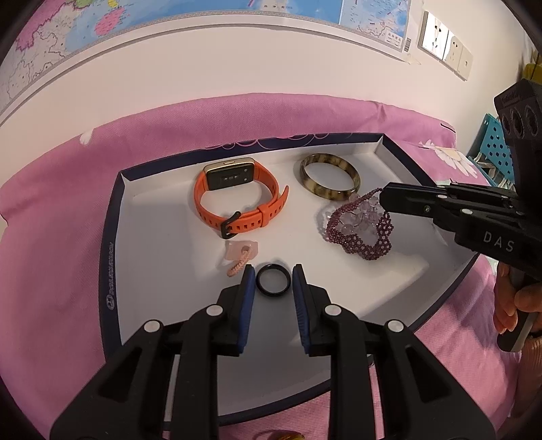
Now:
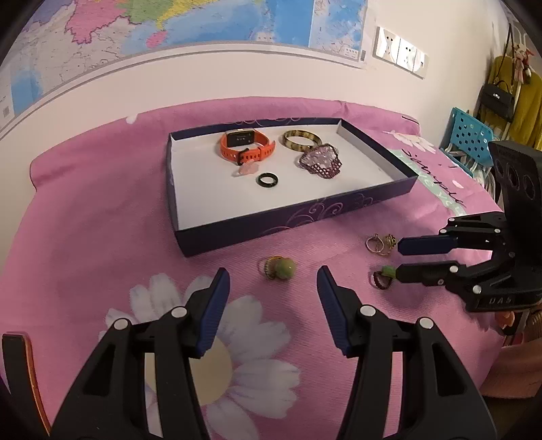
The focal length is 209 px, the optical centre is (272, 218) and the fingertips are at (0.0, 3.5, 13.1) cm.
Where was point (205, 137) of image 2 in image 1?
[176, 171]
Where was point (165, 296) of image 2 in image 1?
out of view
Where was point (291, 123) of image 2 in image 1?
[313, 143]
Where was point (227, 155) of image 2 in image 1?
[206, 221]
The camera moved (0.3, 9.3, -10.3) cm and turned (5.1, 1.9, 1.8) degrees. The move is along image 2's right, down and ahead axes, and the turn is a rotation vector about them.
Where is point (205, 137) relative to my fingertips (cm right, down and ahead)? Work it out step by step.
Match in image 1: (176, 171)
Lens distortion: too large to triangulate
Depth ≈ 27.0 cm
Right of the camera ≈ -9.6 cm
Down from the camera ≈ -11.6 cm
Offset = (right, down, depth) - fingertips = (-9.6, -11.6, 27.0) - (0.0, 3.5, 13.1) = (-9.6, -15.1, 13.9) cm
Would the fingertips close on that exact spot? no
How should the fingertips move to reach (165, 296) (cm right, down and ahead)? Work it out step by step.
Match in image 1: out of view, so can't triangulate
Depth ≈ 13.0 cm
Right of the camera ≈ -7.8 cm
Down from the camera ≈ 5.7 cm
Offset = (right, down, depth) - fingertips = (-7.8, 5.7, 13.0) - (0.0, 3.5, 13.1) = (-7.8, 2.2, -0.1) cm
Would the fingertips close on that exact spot? no
